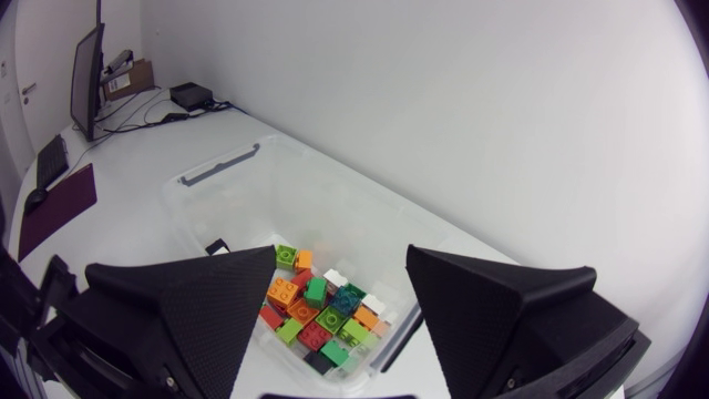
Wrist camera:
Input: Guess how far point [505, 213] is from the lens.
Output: roughly 43.3 centimeters
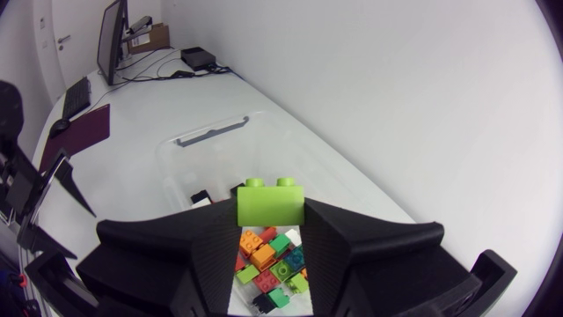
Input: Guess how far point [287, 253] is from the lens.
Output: roughly 30.2 centimeters
